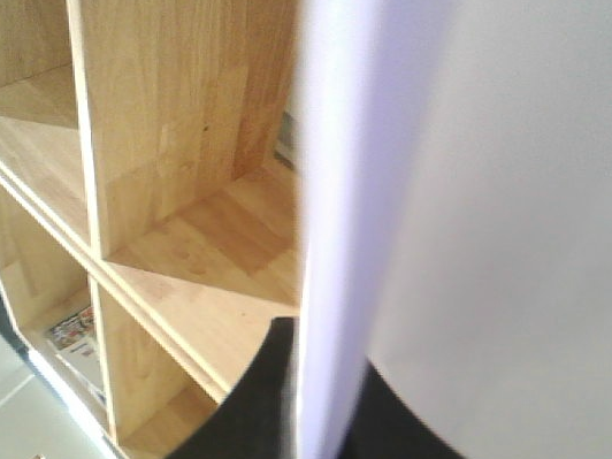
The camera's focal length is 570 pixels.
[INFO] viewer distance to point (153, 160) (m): 0.621
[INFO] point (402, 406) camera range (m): 0.084
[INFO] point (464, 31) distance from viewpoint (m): 0.295
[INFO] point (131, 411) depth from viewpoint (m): 1.055
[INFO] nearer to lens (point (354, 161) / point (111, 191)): point (354, 161)
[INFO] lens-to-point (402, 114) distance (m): 0.320
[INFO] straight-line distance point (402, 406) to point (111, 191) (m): 0.564
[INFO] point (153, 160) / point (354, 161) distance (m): 0.503
